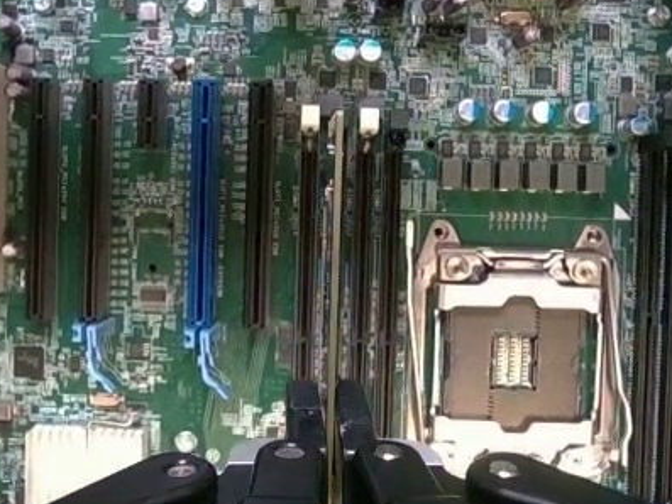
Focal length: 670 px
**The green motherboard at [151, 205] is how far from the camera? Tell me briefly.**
Maybe 24.5 cm.

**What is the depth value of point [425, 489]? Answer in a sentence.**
The depth is 10.4 cm.

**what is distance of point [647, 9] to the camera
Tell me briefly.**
Approximately 25.1 cm.

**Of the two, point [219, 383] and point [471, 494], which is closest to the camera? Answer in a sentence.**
Pretty sure it's point [471, 494].

